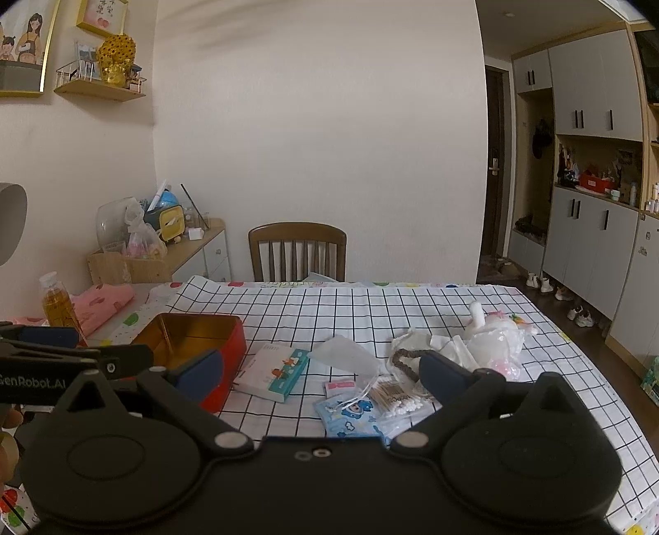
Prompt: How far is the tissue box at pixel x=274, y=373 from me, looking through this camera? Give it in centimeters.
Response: That's 44.6 centimeters.

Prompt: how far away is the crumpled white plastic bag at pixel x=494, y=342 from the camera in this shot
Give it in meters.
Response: 0.405 meters or so.

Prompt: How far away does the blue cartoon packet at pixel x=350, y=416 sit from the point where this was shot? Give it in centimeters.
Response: 37.6 centimeters from the camera.

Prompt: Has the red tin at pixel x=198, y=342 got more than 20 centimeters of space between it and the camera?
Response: yes

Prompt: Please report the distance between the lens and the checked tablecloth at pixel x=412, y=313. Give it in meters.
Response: I'd say 0.646 meters.

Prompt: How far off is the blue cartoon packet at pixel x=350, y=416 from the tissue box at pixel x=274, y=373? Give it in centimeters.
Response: Somewhere around 13.6 centimeters.

